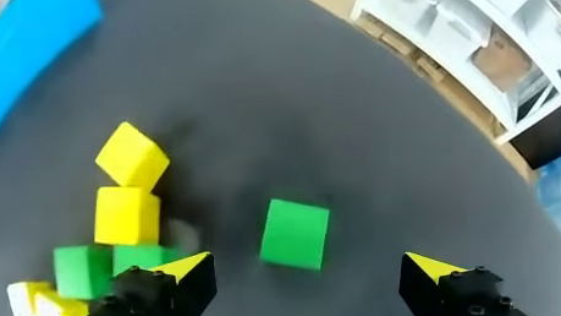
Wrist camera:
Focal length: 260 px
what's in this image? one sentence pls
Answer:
A wrist-camera view of a dark tabletop with yellow and green cubes grouped at the lower left, another green cube between the gripper's fingers' line of view, a blue object at the upper left and white shelving at the upper right.
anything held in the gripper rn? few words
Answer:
No, nothing held.
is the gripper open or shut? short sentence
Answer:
The gripper is open, with its two fingers spread apart.
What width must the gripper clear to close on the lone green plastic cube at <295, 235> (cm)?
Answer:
2.8 cm.
